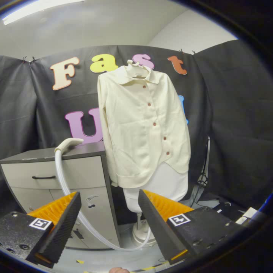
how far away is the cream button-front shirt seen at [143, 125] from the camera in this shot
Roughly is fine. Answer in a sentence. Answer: Measured from the camera, the cream button-front shirt seen at [143, 125] is 531 mm away.
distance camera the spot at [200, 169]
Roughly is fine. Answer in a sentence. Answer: In camera coordinates, the spot at [200, 169] has a depth of 1198 mm.
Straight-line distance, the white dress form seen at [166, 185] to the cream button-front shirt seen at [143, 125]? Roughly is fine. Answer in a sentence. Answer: The segment joining the white dress form seen at [166, 185] and the cream button-front shirt seen at [143, 125] has a length of 356 mm.
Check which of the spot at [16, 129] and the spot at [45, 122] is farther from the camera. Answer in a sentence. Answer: Measured from the camera, the farther of the spot at [16, 129] and the spot at [45, 122] is the spot at [45, 122].
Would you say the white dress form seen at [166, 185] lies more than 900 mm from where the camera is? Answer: No.
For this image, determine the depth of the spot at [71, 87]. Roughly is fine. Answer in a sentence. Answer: The z-distance from the camera to the spot at [71, 87] is 821 mm.
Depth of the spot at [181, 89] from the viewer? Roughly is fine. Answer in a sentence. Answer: In camera coordinates, the spot at [181, 89] has a depth of 1033 mm.
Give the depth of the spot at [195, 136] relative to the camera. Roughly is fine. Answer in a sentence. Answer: The estimated depth of the spot at [195, 136] from the camera is 1075 mm.
